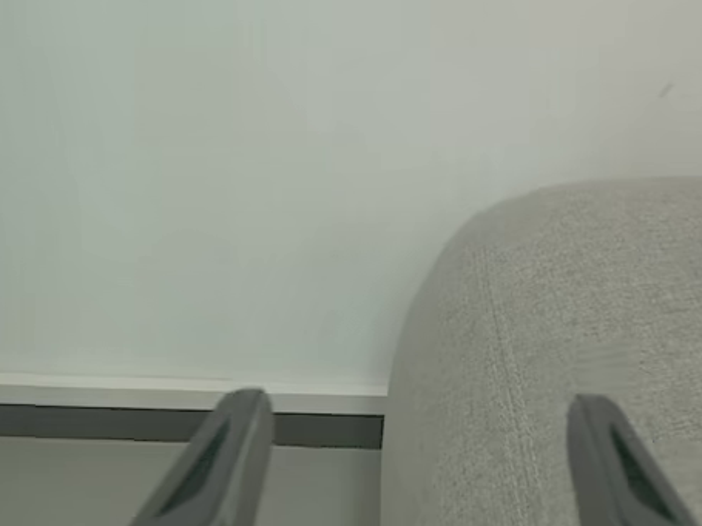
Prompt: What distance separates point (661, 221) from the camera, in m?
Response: That's 0.327 m.

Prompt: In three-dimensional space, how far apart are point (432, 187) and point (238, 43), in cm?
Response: approx 15.9 cm

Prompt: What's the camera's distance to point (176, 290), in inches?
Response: Depth: 23.4 in.

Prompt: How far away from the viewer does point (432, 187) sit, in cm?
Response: That's 53.8 cm.

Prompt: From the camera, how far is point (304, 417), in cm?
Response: Roughly 64.7 cm.

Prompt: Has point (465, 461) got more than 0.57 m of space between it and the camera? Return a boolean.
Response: False

